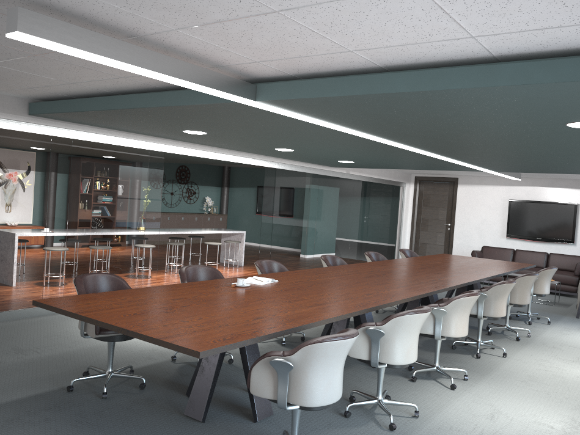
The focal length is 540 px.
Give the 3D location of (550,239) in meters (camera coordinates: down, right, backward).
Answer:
(0.45, 5.25, -10.86)

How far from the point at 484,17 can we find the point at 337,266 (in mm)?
3957

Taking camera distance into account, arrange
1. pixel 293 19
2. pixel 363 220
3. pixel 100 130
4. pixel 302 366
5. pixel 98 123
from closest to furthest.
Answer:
pixel 293 19 < pixel 302 366 < pixel 98 123 < pixel 100 130 < pixel 363 220

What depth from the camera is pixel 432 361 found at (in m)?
4.98

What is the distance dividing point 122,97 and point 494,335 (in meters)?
4.73

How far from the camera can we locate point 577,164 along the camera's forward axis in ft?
20.2

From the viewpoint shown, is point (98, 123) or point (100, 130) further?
point (100, 130)

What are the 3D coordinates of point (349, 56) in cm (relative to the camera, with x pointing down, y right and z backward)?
(-87, 32, -293)

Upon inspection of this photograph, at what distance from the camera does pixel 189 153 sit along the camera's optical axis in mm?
7162

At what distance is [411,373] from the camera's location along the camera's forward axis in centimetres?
457

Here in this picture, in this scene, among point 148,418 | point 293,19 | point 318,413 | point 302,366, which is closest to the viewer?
point 293,19

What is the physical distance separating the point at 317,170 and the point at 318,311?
21.1 ft

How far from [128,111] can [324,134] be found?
5.85ft

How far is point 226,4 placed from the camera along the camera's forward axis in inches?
89.5

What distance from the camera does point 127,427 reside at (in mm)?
3185

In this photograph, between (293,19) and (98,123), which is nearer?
(293,19)

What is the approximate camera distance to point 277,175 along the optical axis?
8.76m

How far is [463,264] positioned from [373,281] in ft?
8.69

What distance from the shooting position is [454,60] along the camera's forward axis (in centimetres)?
286

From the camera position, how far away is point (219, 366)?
3.41 metres

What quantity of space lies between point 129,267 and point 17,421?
136 inches

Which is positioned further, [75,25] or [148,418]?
[148,418]

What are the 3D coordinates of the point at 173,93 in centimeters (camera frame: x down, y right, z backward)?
(-93, -87, -409)
